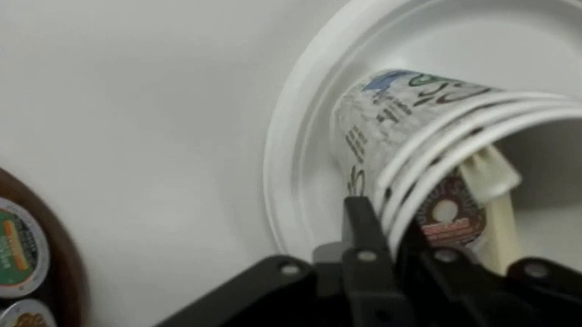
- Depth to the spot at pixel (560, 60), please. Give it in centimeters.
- Around 28.7 centimetres
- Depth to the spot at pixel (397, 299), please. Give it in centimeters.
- Around 10.3 centimetres
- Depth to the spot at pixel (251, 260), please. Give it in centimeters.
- Around 31.4 centimetres
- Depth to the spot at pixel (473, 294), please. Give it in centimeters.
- Around 10.7 centimetres
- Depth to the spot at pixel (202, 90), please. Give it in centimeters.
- Around 27.9 centimetres
